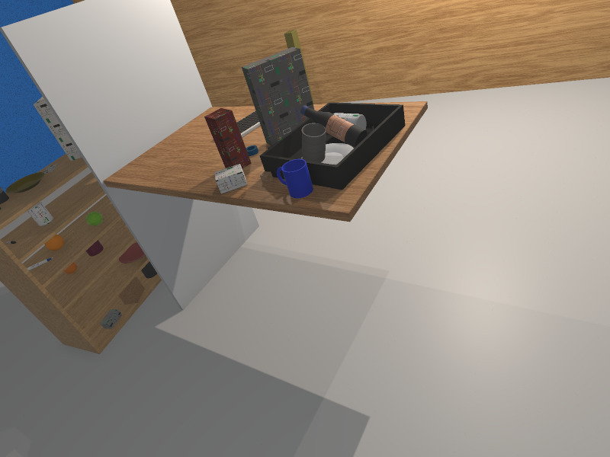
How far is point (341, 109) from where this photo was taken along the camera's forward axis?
1.456 m

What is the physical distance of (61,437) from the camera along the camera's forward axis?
165.1 cm

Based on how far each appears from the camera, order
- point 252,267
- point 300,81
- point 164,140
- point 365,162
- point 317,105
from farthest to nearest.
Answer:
1. point 252,267
2. point 164,140
3. point 317,105
4. point 300,81
5. point 365,162

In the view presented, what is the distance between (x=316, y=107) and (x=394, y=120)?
499 mm

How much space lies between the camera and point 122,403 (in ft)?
5.616

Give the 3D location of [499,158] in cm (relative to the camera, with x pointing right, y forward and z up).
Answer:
(120.6, 246.5, 43.7)

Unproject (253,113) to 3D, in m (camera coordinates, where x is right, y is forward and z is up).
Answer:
(-0.227, 1.759, 0.507)

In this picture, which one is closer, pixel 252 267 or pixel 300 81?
pixel 300 81

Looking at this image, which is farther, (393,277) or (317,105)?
(393,277)

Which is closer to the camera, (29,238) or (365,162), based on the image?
(365,162)

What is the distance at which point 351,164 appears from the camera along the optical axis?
1.141 m

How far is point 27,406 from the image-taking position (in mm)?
1826

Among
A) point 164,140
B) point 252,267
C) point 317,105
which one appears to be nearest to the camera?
point 317,105

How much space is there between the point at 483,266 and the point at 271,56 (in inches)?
50.71

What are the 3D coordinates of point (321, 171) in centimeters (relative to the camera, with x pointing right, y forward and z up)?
(4.7, 113.6, 16.2)

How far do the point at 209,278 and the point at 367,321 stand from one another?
94.1cm

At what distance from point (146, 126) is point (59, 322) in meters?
1.019

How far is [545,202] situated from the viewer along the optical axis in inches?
80.77

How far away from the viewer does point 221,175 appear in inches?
50.07

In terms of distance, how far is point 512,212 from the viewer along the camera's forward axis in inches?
80.82

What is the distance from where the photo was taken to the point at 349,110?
143.6cm

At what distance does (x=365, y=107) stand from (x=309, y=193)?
44.3cm

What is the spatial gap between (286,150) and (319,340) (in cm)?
84.8
